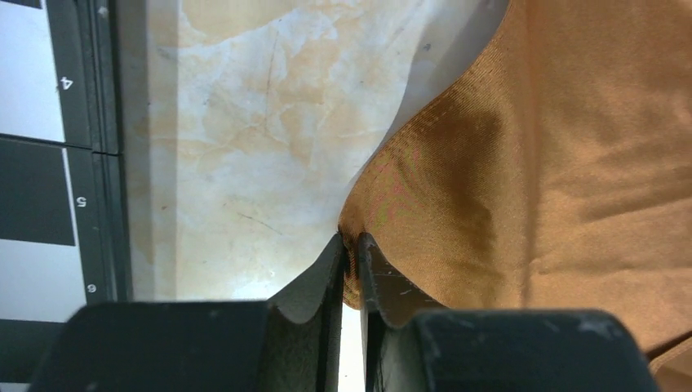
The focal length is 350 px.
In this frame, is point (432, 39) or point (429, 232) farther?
point (429, 232)

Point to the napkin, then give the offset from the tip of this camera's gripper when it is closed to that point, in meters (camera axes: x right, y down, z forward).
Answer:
(522, 163), offset (0.069, -0.032, -0.007)

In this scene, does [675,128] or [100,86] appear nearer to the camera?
[100,86]

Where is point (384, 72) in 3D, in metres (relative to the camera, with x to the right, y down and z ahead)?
(0.012, -0.043, 0.124)

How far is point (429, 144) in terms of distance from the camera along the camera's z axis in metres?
0.14

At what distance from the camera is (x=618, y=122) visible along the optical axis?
14.0 centimetres

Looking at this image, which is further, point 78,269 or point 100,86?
point 78,269

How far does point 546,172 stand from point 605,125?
2.8 centimetres

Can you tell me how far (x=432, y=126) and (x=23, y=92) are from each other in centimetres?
12.6

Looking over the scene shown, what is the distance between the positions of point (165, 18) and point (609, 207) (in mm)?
192

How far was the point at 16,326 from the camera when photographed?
5.08 inches

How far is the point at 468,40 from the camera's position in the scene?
0.399 feet

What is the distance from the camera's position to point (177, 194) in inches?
5.33

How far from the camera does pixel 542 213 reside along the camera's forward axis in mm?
154

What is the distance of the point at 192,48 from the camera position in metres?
0.11

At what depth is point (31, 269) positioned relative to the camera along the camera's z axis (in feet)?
0.39

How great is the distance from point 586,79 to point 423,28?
6.7cm

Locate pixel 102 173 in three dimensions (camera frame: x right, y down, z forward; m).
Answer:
(-0.077, -0.007, 0.107)
